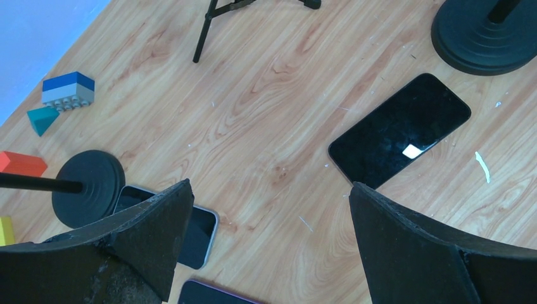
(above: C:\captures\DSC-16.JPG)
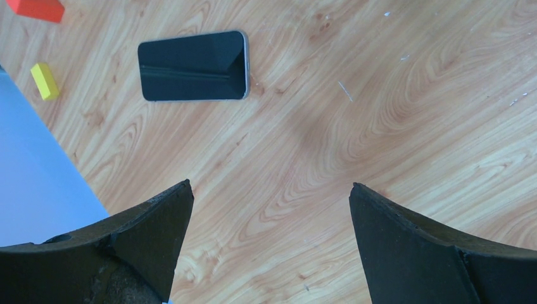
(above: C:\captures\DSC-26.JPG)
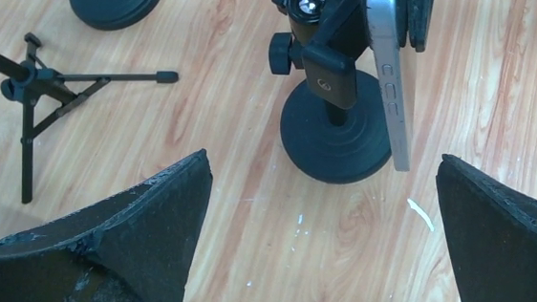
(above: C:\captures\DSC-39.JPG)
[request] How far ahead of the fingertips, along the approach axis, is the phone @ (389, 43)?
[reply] 0.6 inches
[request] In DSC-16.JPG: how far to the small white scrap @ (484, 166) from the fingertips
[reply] 10.2 inches
